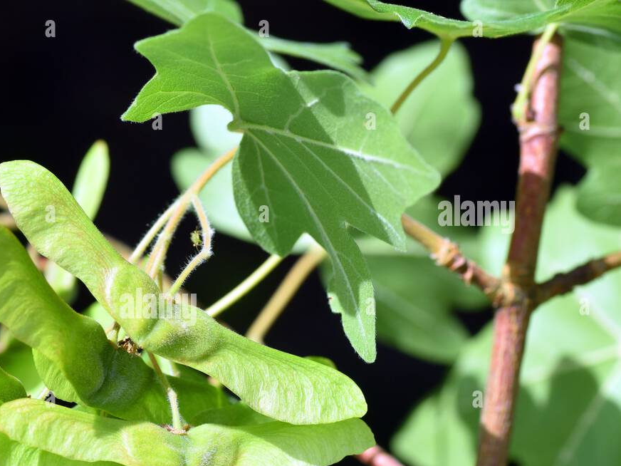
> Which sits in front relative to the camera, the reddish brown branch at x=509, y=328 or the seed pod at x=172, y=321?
the seed pod
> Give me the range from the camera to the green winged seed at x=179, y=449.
7.1 inches
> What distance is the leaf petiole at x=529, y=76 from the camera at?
9.2 inches
